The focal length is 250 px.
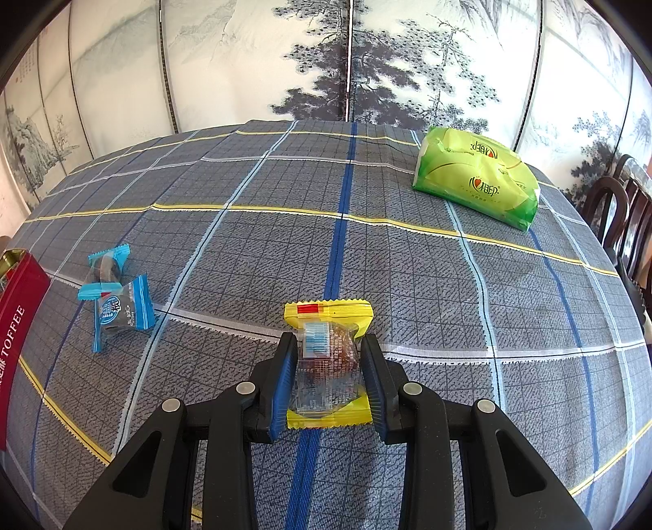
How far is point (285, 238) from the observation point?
0.182 m

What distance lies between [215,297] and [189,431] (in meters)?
0.099

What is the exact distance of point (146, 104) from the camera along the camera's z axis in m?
0.464

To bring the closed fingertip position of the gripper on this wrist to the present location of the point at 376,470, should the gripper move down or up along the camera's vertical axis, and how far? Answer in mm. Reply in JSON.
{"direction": "down", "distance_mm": 51}

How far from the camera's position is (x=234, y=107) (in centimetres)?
49.9

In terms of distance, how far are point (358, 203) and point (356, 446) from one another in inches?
7.25

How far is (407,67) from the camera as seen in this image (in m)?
0.385

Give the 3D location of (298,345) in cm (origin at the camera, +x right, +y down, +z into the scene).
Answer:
(-1.2, 2.9, 10.2)

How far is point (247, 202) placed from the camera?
0.701 ft

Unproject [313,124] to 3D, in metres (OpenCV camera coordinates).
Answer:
(-0.023, -0.258, 0.372)

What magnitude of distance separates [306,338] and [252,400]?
0.038 metres

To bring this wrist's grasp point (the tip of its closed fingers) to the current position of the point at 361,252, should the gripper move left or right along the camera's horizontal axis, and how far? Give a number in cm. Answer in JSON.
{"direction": "right", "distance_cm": 2.3}

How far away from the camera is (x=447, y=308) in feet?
0.473

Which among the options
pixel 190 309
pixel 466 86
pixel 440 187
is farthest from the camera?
pixel 466 86

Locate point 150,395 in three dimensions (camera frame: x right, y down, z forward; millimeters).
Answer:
(-99, 66, 103)

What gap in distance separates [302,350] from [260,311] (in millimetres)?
51

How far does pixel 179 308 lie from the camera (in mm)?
141

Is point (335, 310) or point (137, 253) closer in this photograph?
point (335, 310)

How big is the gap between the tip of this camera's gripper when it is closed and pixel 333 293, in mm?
34

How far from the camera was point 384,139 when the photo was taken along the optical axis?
0.328 metres

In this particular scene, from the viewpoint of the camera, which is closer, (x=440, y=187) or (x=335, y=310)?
(x=335, y=310)

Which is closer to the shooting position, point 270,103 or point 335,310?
point 335,310

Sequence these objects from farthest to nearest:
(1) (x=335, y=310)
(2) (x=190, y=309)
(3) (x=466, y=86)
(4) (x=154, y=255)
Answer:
(3) (x=466, y=86) → (4) (x=154, y=255) → (2) (x=190, y=309) → (1) (x=335, y=310)

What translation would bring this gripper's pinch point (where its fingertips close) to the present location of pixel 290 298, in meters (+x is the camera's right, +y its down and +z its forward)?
(-0.023, -0.024, 0.019)

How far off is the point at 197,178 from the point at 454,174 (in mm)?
276

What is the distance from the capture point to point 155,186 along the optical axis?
251 mm
